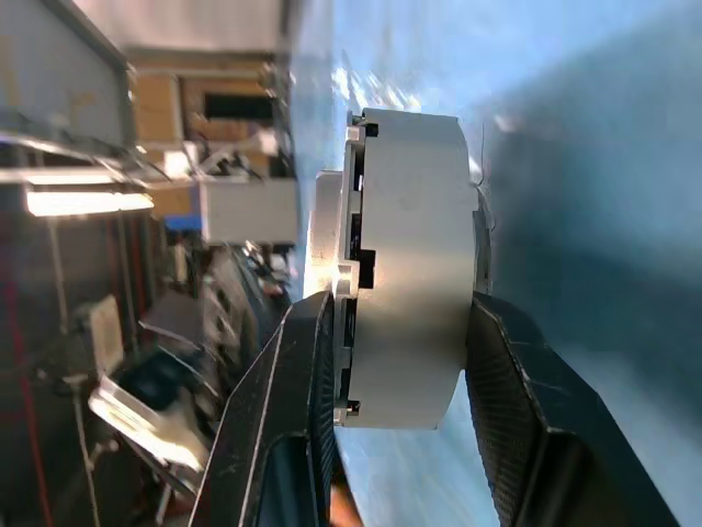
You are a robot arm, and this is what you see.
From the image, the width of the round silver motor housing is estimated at 3.8 centimeters.
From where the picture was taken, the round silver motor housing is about 8.7 centimeters away.
